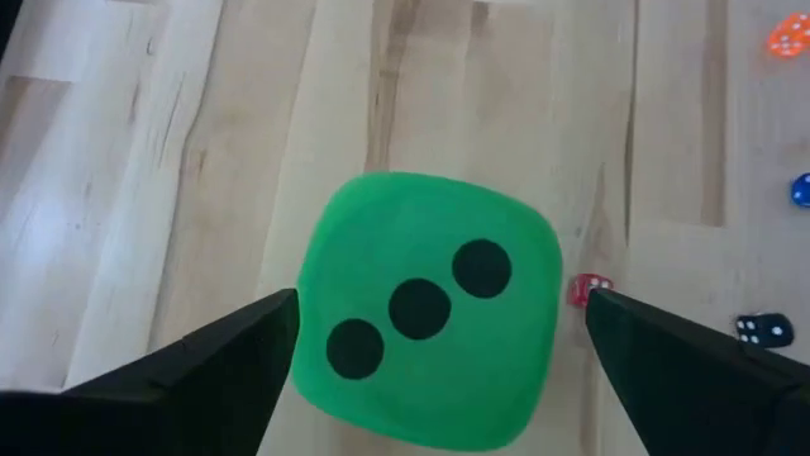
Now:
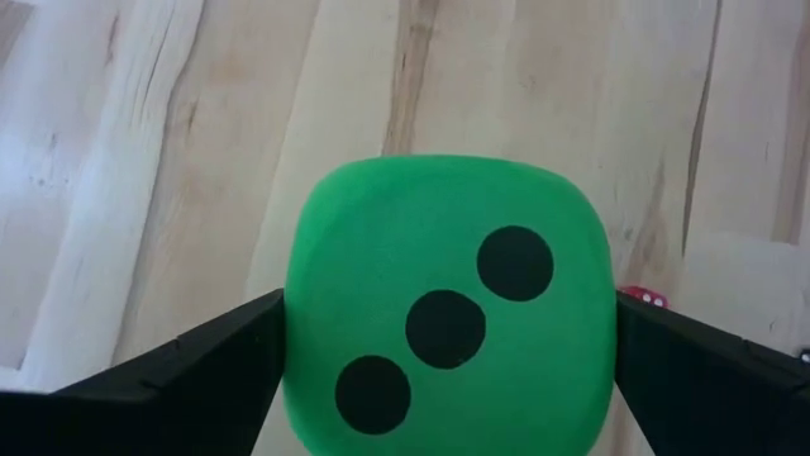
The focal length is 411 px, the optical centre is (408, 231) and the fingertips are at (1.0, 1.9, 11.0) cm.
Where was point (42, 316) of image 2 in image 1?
[81, 335]
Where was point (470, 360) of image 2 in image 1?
[436, 335]
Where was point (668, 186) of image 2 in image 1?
[609, 188]
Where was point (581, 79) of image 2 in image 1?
[527, 106]
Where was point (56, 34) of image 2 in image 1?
[89, 104]
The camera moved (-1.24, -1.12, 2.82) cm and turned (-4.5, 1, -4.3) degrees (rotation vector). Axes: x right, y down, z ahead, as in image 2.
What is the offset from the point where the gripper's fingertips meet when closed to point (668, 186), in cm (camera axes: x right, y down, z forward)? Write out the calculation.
Match in image 1: (609, 188)
Lens distortion: small
Corrected for the turn = (609, 188) rotated by (4.5, -1, 4.3) degrees = (606, 171)
Parallax in x = 606 - 668 = -62 px
Pixels from centre = 606 - 408 = 198 px
Depth = (focal length * move right - pixels from centre * move ahead) / parallax = (411 * (-1.24) - 198 * 2.82) / (-62) = (-509.64 - 558.36) / (-62) = -1068 / (-62) = 17.2 cm
Right of the camera ≈ 11.0 cm
Down from the camera ≈ -1.9 cm
From the fingertips = (right, down, depth) - fingertips = (11.0, -1.9, 17.2) - (1.0, 1.9, 11.0) = (10.0, -3.8, 6.2) cm
Between the fingers? no
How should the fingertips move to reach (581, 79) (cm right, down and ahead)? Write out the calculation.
Match in image 1: (527, 106)
Lens distortion: small
Corrected for the turn = (527, 106) rotated by (4.5, -1, 4.3) degrees = (533, 80)
Parallax in x = 533 - 581 = -48 px
Pixels from centre = 533 - 408 = 125 px
Depth = (focal length * move right - pixels from centre * move ahead) / parallax = (411 * (-1.24) - 125 * 2.82) / (-48) = (-509.64 - 352.5) / (-48) = -862.14 / (-48) = 18.0 cm
Right of the camera = (x - centre x) * depth / focal length = (581 - 408) * 18.0 / 411 = 7.6 cm
Down from the camera = (y - centre y) * depth / focal length = (79 - 231) * 18.0 / 411 = -6.7 cm
From the fingertips = (right, down, depth) - fingertips = (7.6, -6.7, 18.0) - (1.0, 1.9, 11.0) = (6.6, -8.6, 7.0) cm
Between the fingers? no
